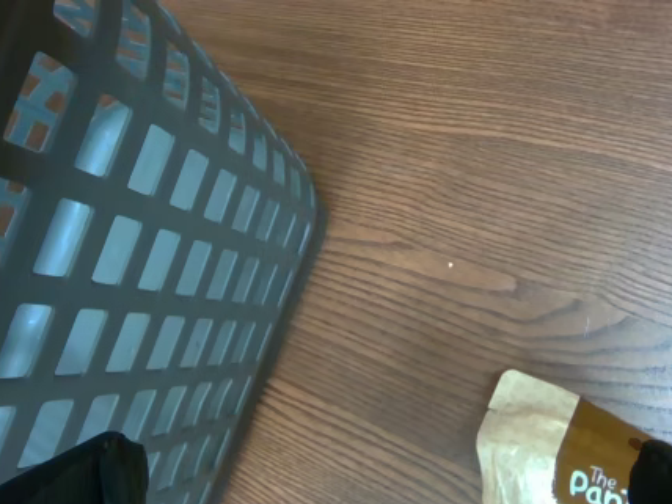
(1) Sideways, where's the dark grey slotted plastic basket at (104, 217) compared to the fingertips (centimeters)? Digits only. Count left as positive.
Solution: 9.6
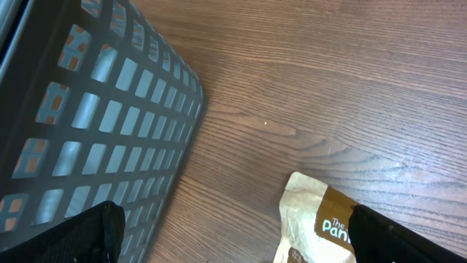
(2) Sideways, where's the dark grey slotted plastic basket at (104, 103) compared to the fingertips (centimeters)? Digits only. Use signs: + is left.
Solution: 9.6
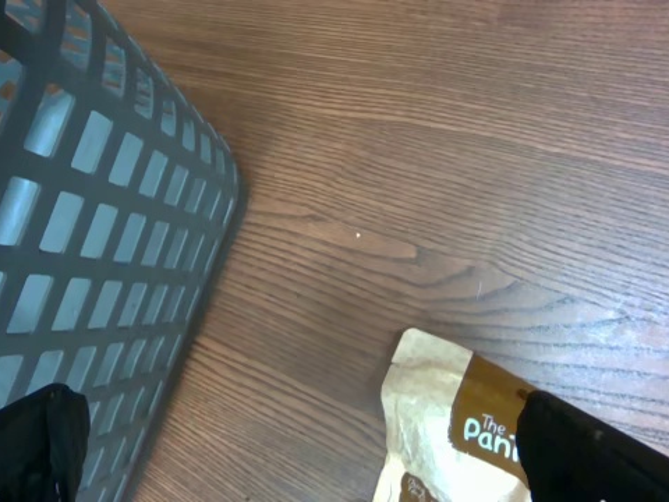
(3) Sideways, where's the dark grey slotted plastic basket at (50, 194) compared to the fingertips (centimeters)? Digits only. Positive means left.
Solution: 9.6
